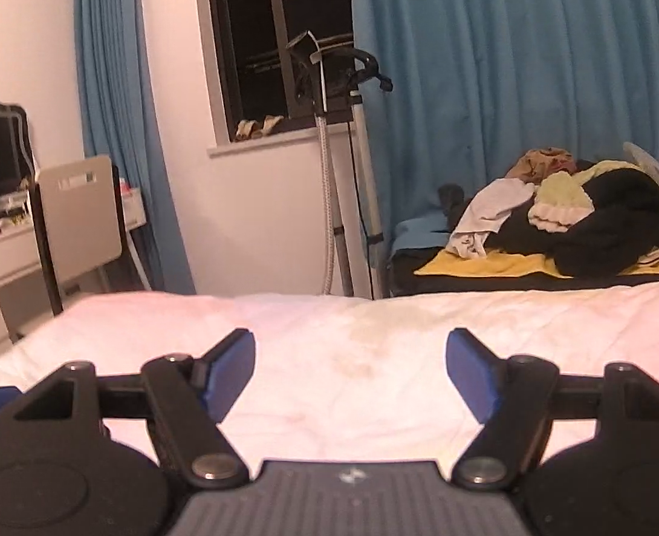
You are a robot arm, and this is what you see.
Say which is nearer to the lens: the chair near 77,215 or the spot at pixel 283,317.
the spot at pixel 283,317
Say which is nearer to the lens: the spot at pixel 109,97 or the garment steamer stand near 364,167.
the garment steamer stand near 364,167
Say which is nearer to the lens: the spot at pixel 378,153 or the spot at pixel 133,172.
the spot at pixel 378,153
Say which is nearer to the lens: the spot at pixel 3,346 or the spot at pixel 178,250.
the spot at pixel 3,346
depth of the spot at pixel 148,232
1.88 meters
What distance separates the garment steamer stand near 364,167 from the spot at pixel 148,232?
1.12 meters
